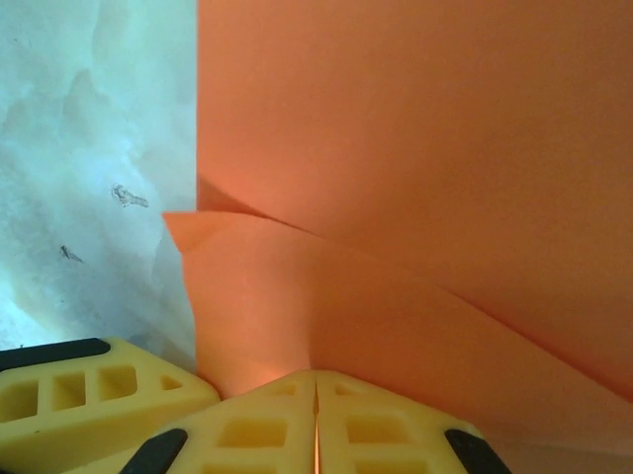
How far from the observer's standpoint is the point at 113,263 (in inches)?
4.70

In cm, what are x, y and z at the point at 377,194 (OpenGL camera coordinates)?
(0.9, 0.7, -6.0)

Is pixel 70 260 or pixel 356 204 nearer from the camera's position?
pixel 356 204

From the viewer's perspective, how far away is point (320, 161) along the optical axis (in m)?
0.06

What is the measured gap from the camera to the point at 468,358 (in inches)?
2.56

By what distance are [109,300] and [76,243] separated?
2.2cm

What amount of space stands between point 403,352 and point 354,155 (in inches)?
1.48

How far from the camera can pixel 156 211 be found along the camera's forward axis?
0.10 meters

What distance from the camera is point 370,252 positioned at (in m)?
0.07

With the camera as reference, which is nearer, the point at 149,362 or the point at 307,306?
the point at 307,306

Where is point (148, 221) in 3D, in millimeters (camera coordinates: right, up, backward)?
(-43, 5, -98)

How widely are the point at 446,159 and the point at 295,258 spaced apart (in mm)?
35

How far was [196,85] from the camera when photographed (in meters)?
0.07

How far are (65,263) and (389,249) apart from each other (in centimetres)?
12.8

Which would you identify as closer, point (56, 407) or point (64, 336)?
point (56, 407)

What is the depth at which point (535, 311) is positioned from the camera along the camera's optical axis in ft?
0.18

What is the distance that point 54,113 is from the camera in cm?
10.2

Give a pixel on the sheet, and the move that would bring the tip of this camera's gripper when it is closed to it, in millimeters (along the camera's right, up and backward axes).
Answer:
(416, 149), offset (13, 48, 39)
